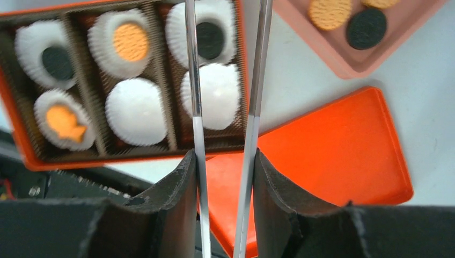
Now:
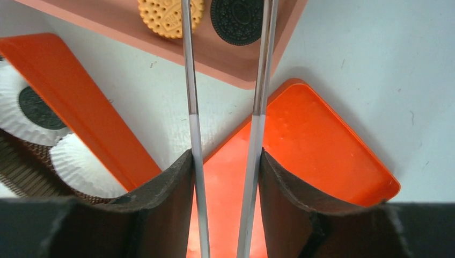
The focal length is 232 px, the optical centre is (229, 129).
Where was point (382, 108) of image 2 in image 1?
[418, 129]
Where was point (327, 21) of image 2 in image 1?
[405, 57]
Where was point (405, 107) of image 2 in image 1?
[433, 135]
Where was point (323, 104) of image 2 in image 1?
[382, 112]
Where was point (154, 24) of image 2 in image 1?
[315, 16]
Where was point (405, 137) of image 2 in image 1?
[426, 158]
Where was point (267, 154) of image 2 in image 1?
on the gripper
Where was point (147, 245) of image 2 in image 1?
on the gripper
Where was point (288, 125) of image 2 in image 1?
[354, 118]
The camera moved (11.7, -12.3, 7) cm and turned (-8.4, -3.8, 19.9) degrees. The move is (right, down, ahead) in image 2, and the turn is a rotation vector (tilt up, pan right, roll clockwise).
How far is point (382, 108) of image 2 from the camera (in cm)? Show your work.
In image 1: (418, 129)
Lens distortion: small
Without the rotation = (418, 129) rotated by (8.4, 3.8, -19.9) degrees = (433, 21)
Parallax in y = 21 - 108 = -87 px
Pixels from centre = 21 - 129 = -108 px
Depth = (focal length × move down - pixels from centre × move ahead) / parallax = (232 × (-12.3) - (-108) × 7) / (-87) = (-2853.6 - (-756)) / (-87) = -2097.6 / (-87) = 24.1 cm
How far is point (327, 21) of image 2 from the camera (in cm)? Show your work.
In image 1: (405, 57)
Lens distortion: small
Without the rotation = (405, 57) rotated by (8.4, 3.8, -19.9) degrees = (399, -55)
Parallax in y = -55 - 21 = -76 px
Pixels from centre = -55 - 129 = -184 px
Depth = (focal length × move down - pixels from centre × move ahead) / parallax = (232 × (-12.3) - (-184) × 7) / (-76) = (-2853.6 - (-1288)) / (-76) = -1565.6 / (-76) = 20.6 cm
